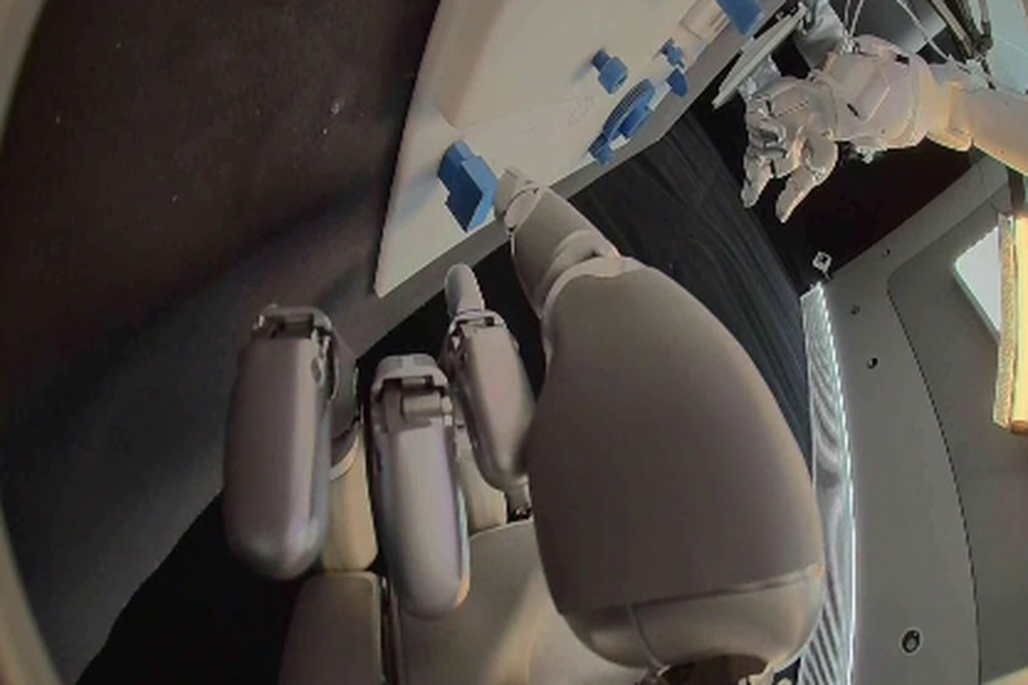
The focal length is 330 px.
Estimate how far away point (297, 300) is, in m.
0.116
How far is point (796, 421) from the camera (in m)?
1.467
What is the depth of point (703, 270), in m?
1.380
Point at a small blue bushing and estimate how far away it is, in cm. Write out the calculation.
Pixel: (468, 176)
Endpoints: (451, 192), (493, 171)
Apparent size = √((493 - 451)² + (192 - 171)²) = 47 px
Real size ≈ 1.9 cm
Depth = focal length × real size / apparent size = 330 × 1.9 / 47 = 13.3 cm
